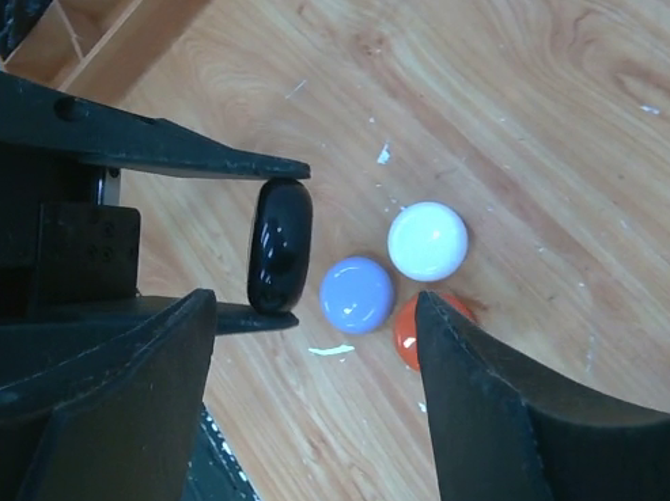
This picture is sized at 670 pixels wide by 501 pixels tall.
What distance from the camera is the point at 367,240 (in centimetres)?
35.9

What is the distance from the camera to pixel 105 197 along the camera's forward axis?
21.6 centimetres

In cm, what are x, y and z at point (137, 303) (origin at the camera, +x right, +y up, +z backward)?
(-7.4, -2.0, -19.9)

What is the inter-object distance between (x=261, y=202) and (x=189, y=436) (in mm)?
79

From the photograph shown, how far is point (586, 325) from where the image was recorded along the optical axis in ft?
0.966

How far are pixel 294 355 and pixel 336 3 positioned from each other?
0.262m

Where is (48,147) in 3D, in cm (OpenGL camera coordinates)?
(-8.6, 3.1, -15.6)

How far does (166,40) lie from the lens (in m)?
0.459

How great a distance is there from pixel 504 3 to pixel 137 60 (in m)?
0.311

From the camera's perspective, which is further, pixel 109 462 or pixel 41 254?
pixel 41 254

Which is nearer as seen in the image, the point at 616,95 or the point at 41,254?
the point at 41,254

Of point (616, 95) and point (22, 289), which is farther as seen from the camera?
point (616, 95)

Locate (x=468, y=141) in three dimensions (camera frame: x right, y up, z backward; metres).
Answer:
(0.085, 0.070, -0.336)

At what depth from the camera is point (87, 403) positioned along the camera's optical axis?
7.4 cm

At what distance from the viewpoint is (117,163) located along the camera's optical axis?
0.177m

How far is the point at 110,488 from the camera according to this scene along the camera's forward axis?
8.1 cm

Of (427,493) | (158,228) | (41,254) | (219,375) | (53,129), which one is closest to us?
(53,129)

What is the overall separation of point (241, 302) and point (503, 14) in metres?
0.270

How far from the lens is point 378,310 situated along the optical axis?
0.332m

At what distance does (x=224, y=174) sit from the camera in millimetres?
183

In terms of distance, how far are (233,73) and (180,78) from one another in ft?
0.189

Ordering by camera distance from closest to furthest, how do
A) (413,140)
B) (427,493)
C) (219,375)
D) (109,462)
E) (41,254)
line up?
(109,462), (41,254), (427,493), (413,140), (219,375)

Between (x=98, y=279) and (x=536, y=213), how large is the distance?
0.785 ft
